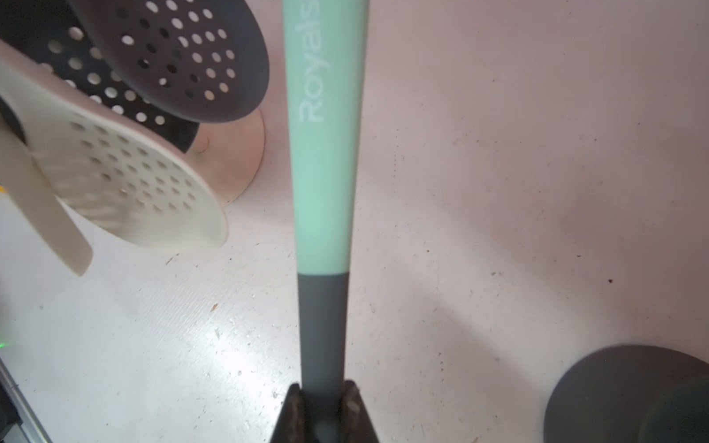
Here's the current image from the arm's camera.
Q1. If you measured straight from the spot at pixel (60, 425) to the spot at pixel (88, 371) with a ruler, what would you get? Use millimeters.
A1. roughly 59 mm

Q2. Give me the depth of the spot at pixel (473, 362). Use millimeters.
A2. roughly 257 mm

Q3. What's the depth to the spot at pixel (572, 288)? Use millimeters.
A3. roughly 261 mm

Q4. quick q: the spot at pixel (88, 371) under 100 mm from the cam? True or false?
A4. false

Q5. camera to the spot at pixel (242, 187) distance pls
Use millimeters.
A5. roughly 295 mm

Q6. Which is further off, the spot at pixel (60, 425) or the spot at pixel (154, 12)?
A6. the spot at pixel (60, 425)

